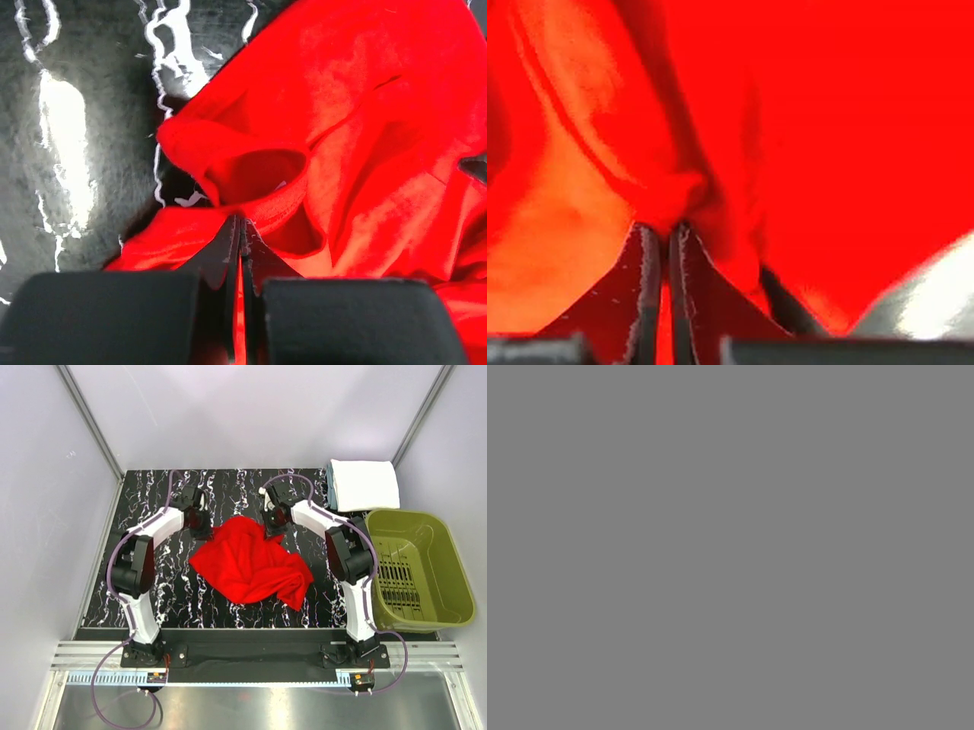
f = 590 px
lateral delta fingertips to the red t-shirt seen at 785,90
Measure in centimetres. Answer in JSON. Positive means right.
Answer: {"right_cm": 2.8}
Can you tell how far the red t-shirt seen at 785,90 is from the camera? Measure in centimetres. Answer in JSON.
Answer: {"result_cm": 13.6}
